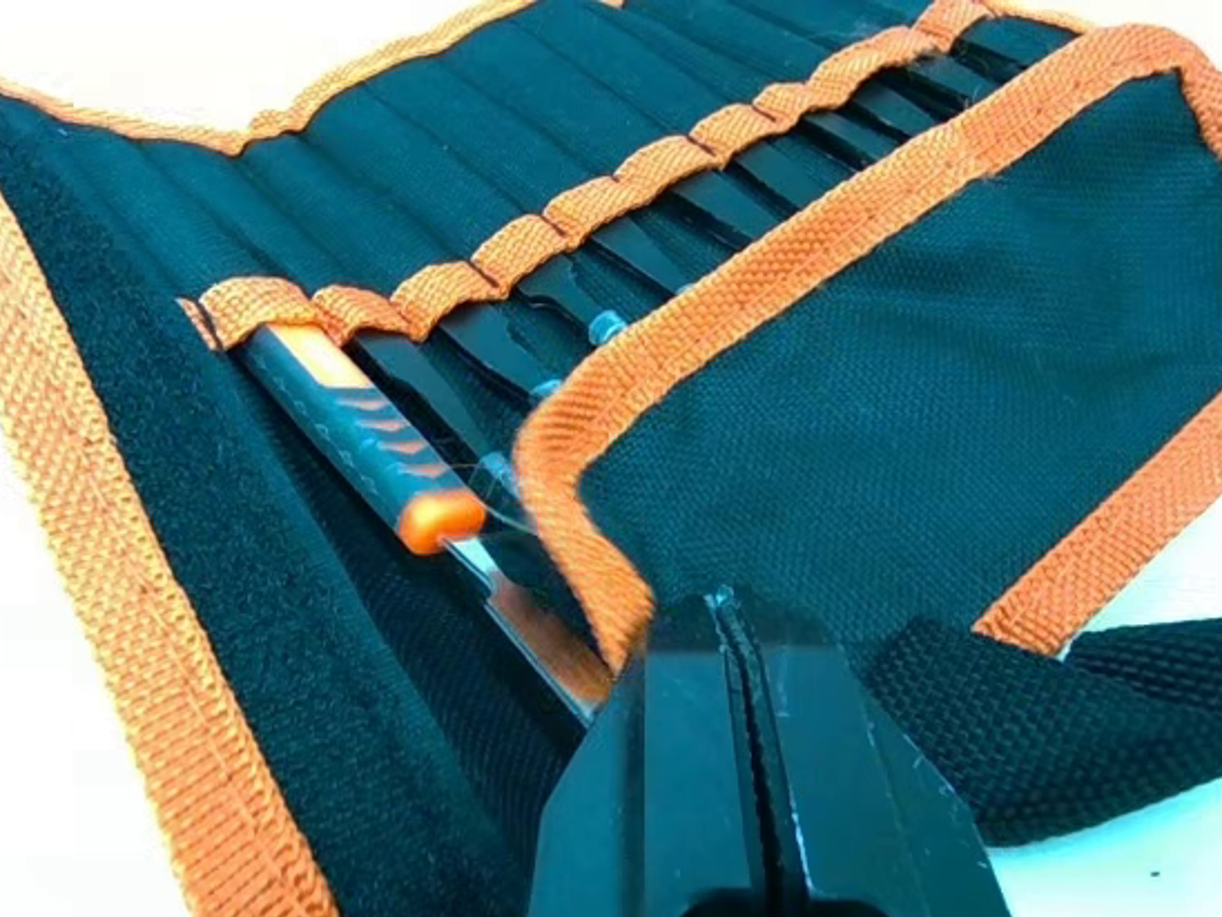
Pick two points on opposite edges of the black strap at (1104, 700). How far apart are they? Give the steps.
Physical span ≈ 2.1 cm
Opposite edges: (1104, 633), (1106, 823)
Span in the image = √((1106 − 1104)² + (823 − 633)²) = 190 px
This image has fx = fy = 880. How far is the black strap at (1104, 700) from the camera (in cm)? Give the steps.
Depth = focal length × physical span / span in the image = 880 × 2.1 / 190 = 9.7 cm
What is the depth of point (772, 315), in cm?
12.8
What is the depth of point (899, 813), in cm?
6.3
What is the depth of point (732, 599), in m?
0.10
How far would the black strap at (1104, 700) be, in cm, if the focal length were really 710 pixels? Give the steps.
Depth = focal length × physical span / span in the image = 710 × 2.1 / 190 = 7.8 cm
